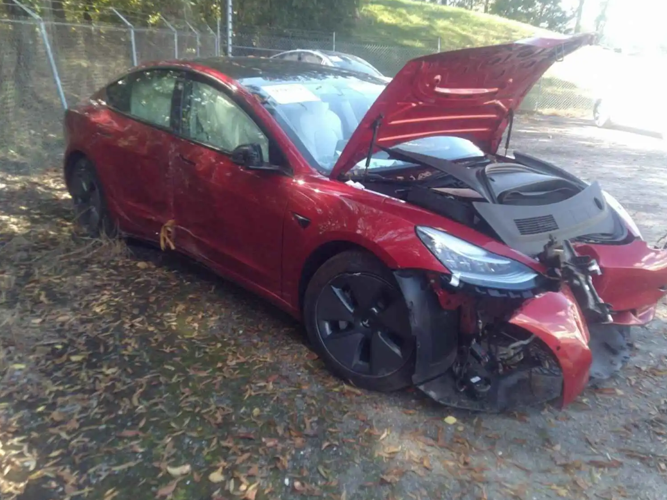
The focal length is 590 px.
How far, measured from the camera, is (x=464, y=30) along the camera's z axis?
28.7 meters

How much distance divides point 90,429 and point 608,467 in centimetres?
247

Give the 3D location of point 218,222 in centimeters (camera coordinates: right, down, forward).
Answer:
(-76, -18, 391)

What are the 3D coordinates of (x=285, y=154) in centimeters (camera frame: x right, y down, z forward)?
(-29, -57, 351)

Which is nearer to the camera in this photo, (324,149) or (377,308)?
(377,308)

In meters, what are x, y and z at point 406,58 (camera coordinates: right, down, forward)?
(2.58, -6.74, 20.60)

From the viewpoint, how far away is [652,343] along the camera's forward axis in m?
3.88

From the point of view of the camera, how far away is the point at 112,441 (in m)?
2.83

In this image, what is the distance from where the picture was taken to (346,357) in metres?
3.22

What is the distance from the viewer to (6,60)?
7.57 m

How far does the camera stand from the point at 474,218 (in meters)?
2.99

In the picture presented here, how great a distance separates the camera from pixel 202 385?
3272mm

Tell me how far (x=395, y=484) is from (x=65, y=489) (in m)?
1.42

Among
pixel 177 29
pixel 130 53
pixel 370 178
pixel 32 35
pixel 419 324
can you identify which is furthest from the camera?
pixel 177 29

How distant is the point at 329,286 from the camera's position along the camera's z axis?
323 centimetres

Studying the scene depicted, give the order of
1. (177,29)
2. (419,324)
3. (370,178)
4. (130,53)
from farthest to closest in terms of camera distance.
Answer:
(177,29) > (130,53) > (370,178) > (419,324)

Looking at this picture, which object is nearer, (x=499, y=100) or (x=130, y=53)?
(x=499, y=100)

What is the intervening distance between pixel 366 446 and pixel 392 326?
59cm

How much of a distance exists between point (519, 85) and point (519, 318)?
1828 millimetres

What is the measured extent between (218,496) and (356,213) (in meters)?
1.49

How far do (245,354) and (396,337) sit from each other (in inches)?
40.9

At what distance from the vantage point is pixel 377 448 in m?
2.84

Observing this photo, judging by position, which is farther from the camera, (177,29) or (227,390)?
(177,29)
